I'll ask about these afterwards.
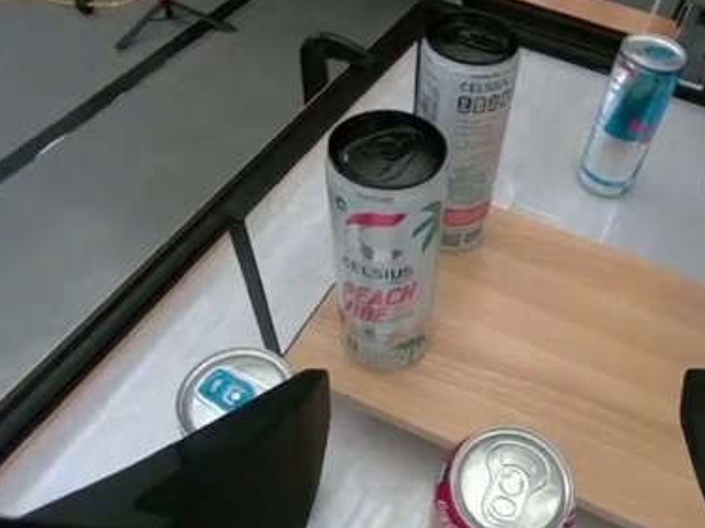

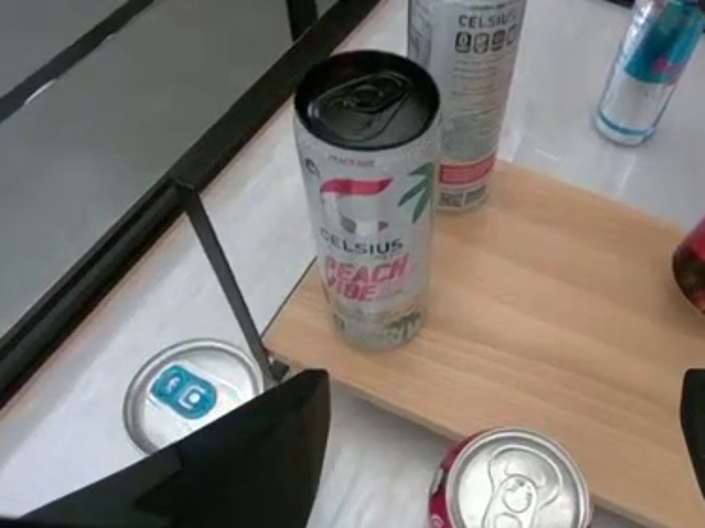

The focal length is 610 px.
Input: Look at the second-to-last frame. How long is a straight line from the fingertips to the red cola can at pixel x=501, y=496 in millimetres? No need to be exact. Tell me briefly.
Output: Approximately 169 millimeters.
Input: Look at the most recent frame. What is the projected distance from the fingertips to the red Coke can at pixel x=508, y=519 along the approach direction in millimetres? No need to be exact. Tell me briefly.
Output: 85 millimeters along the approach axis.
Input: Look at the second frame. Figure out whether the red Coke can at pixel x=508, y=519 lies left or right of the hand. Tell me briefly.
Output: Right, that's it.
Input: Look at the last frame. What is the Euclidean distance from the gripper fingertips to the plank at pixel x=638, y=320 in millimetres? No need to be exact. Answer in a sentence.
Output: It's 276 millimeters.
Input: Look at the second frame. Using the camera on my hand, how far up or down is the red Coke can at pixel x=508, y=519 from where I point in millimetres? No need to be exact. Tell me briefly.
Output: 102 millimeters down in the tool frame.
